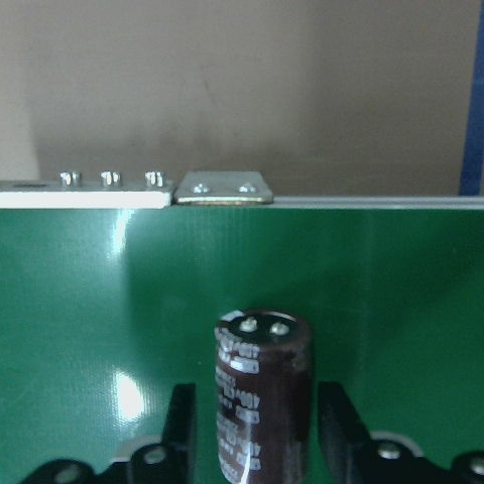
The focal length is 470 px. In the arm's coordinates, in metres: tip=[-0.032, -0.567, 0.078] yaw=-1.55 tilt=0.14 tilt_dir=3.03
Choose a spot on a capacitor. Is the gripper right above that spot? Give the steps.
Capacitor: pixel (264, 359)
Going straight down, the gripper lands at: (255, 411)
Error right in the image ≈ 0.002 m
Error up in the image ≈ 0.029 m
Image right, in the arm's axes = (cos(yaw), sin(yaw)) = (cos(-1.55), sin(-1.55)) = (0.021, -1.000)
Image up, in the arm's axes = (-sin(yaw), cos(yaw)) = (1.000, 0.021)
Move = error right × image right + error up × image up = 0.002 × (0.021, -1.000) + 0.029 × (1.000, 0.021) = (0.029, -0.001) m
Goal = tip + move = (-0.032, -0.567) + (0.029, -0.001) = (-0.003, -0.568) m
Length of the move = √(0.029² + (-0.001)²) = 0.029 m
Lined up (within 0.02 m)? 0.029 ≥ 0.02, so no
